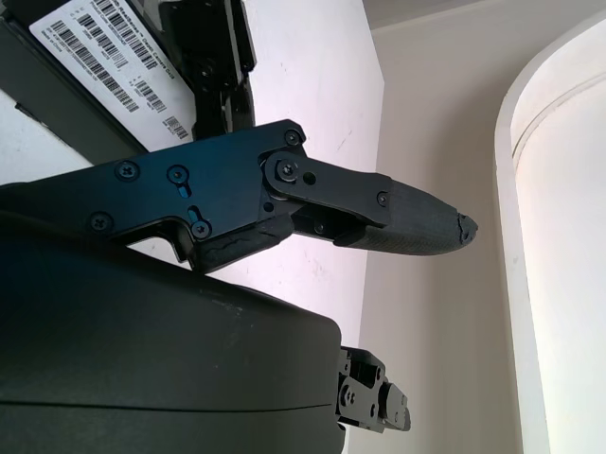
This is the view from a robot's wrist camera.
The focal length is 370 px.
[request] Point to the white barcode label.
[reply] (103, 43)
